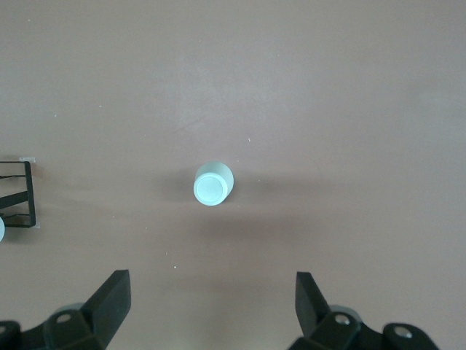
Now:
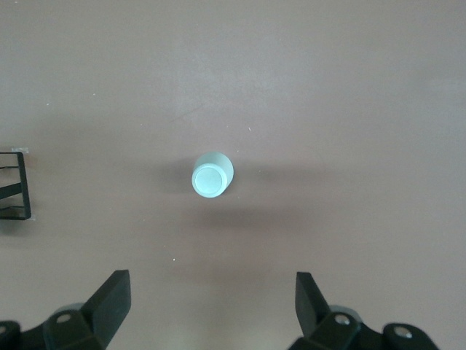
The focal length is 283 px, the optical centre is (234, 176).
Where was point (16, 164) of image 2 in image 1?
[23, 173]
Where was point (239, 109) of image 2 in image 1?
[240, 120]
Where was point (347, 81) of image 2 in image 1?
[342, 94]
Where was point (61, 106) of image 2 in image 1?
[68, 118]
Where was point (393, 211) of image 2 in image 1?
[389, 219]
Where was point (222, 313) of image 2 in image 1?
[222, 320]
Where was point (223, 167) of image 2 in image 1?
[223, 176]
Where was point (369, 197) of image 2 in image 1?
[365, 205]
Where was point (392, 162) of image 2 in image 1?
[386, 172]
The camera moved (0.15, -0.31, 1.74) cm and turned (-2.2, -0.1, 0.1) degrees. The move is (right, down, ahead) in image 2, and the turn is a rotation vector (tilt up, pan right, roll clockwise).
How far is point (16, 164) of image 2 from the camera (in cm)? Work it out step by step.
In image 1: (23, 173)
Lens distortion: small
With the camera's turn undone = (23, 173) rotated by (2.2, 0.1, -0.1) degrees = (24, 163)
Disparity in x = 24 - 16 = 8 px, too small to triangulate
Estimated depth: about 52.7 cm
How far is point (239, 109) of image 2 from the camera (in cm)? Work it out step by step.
In image 1: (240, 120)
Lens distortion: small
With the camera's turn undone = (240, 120) rotated by (2.2, 0.1, -0.1) degrees = (240, 109)
Disparity in x = 240 - 239 = 1 px, too small to triangulate
Estimated depth: about 50.6 cm
